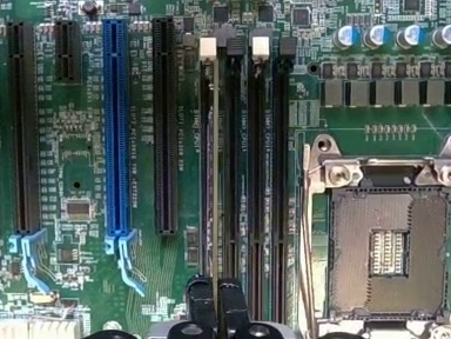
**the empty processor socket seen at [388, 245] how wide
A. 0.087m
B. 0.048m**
B

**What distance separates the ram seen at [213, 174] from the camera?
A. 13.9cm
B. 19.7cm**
B

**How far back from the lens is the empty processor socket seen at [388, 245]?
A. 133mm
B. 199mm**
B

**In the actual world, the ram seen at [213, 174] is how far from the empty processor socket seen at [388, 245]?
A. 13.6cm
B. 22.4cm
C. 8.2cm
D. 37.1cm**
C

